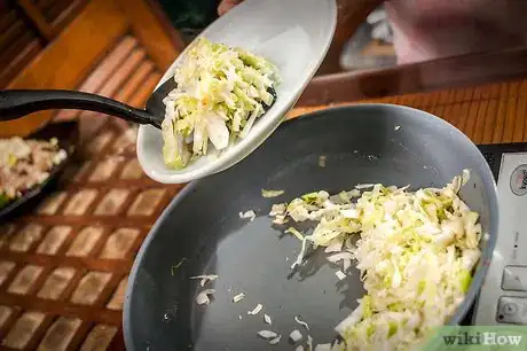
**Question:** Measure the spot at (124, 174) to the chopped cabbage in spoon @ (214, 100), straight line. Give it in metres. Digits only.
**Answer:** 0.138

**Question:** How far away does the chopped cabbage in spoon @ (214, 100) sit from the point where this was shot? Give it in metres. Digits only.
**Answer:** 0.724

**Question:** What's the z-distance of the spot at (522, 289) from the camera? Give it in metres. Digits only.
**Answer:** 0.627

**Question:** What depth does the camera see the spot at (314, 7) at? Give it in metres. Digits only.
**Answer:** 0.756

